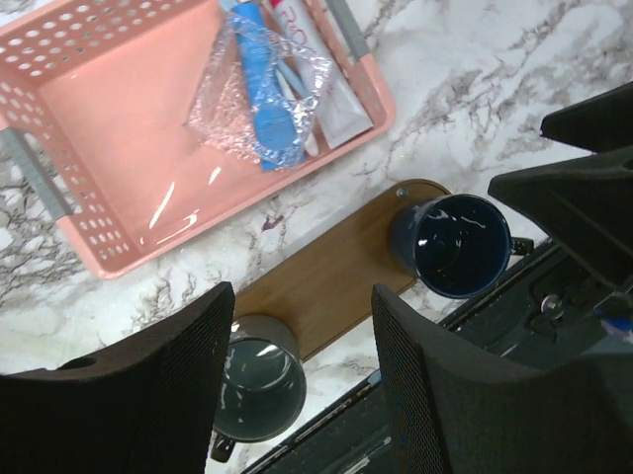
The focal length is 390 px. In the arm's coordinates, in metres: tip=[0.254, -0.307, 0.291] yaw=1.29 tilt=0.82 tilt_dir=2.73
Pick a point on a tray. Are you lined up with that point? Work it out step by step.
Tray: pixel (317, 291)
Where the gripper would land if lowered vertically: (279, 244)
Gap right in the image: about 0.039 m
Gap up in the image: about -0.048 m
Image right, in the arm's axes = (cos(yaw), sin(yaw)) = (cos(1.29), sin(1.29)) = (0.277, 0.961)
Image up, in the arm's axes = (-sin(yaw), cos(yaw)) = (-0.961, 0.277)
Move = gap right * image right + gap up * image up = 0.039 * (0.277, 0.961) + (-0.048) * (-0.961, 0.277) = (0.057, 0.024) m
Goal = tip + move = (0.254, -0.307) + (0.057, 0.024) = (0.311, -0.283) m
Length of the move = sqrt(0.057^2 + 0.024^2) = 0.062 m
Lined up (within 0.02 m)? 0.062 >= 0.02, so no
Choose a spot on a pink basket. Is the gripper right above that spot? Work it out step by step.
Pink basket: pixel (100, 74)
Where the gripper would land if lowered vertically: (279, 244)
Gap right in the image: about -0.175 m
Gap up in the image: about 0.171 m
Image right, in the arm's axes = (cos(yaw), sin(yaw)) = (cos(1.29), sin(1.29)) = (0.277, 0.961)
Image up, in the arm's axes = (-sin(yaw), cos(yaw)) = (-0.961, 0.277)
Move = gap right * image right + gap up * image up = -0.175 * (0.277, 0.961) + 0.171 * (-0.961, 0.277) = (-0.213, -0.121) m
Goal = tip + move = (0.254, -0.307) + (-0.213, -0.121) = (0.041, -0.428) m
Length of the move = sqrt((-0.213)^2 + (-0.121)^2) = 0.245 m
Lined up (within 0.02 m)? 0.245 >= 0.02, so no
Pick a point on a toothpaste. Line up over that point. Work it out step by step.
Toothpaste: pixel (343, 118)
Where the gripper would land if lowered vertically: (279, 244)
Gap right in the image: about 0.062 m
Gap up in the image: about 0.125 m
Image right, in the arm's axes = (cos(yaw), sin(yaw)) = (cos(1.29), sin(1.29)) = (0.277, 0.961)
Image up, in the arm's axes = (-sin(yaw), cos(yaw)) = (-0.961, 0.277)
Move = gap right * image right + gap up * image up = 0.062 * (0.277, 0.961) + 0.125 * (-0.961, 0.277) = (-0.103, 0.094) m
Goal = tip + move = (0.254, -0.307) + (-0.103, 0.094) = (0.151, -0.213) m
Length of the move = sqrt((-0.103)^2 + 0.094^2) = 0.139 m
Lined up before the move (within 0.02 m)? 0.139 >= 0.02, so no
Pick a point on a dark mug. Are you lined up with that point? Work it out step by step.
Dark mug: pixel (451, 241)
Where the gripper would land if lowered vertically: (279, 244)
Gap right in the image: about 0.179 m
Gap up in the image: about 0.004 m
Image right, in the arm's axes = (cos(yaw), sin(yaw)) = (cos(1.29), sin(1.29)) = (0.277, 0.961)
Image up, in the arm's axes = (-sin(yaw), cos(yaw)) = (-0.961, 0.277)
Move = gap right * image right + gap up * image up = 0.179 * (0.277, 0.961) + 0.004 * (-0.961, 0.277) = (0.046, 0.173) m
Goal = tip + move = (0.254, -0.307) + (0.046, 0.173) = (0.300, -0.134) m
Length of the move = sqrt(0.046^2 + 0.173^2) = 0.179 m
Lined up (within 0.02 m)? 0.179 >= 0.02, so no
